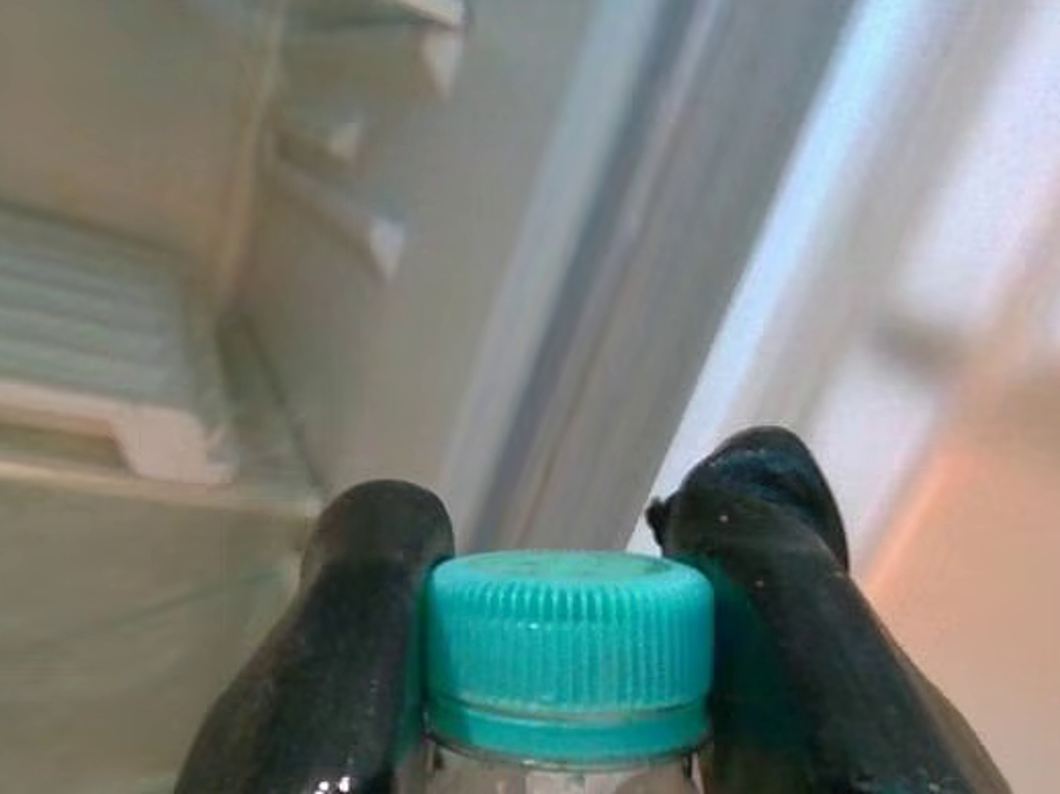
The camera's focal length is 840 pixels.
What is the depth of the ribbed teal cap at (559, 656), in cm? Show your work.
Physical size ≈ 2.6 cm
Edge pixels: (429, 653), (711, 660)
Size in the image = sqrt((711 - 429)^2 + (660 - 653)^2) = 282 px
Depth = focal length * physical size / size in the image = 840 * 2.6 / 282 = 7.7 cm
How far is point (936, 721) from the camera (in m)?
0.061
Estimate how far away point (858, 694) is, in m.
0.063
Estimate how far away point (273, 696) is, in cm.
6.3
